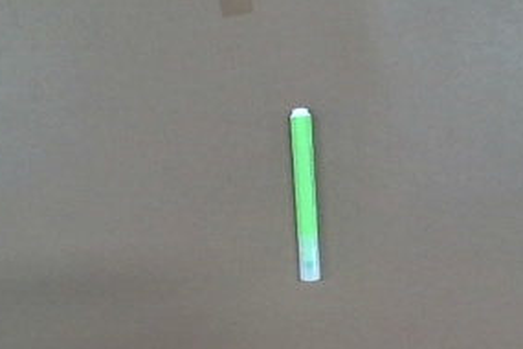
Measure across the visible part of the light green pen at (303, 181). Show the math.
Physical size ≈ 13.2 cm
Edges: (300, 108), (309, 279)
Size in pixels = √((309 − 300)² + (279 − 108)²) = 171 px
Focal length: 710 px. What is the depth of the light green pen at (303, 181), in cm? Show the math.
Depth = focal length × physical size ÷ size in pixels = 710 × 13.2 ÷ 171 = 54.8 cm
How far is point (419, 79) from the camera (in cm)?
53.6
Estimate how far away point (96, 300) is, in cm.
57.6
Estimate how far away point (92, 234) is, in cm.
56.7
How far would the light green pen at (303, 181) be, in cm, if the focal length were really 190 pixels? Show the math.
Depth = focal length × physical size ÷ size in pixels = 190 × 13.2 ÷ 171 = 14.7 cm
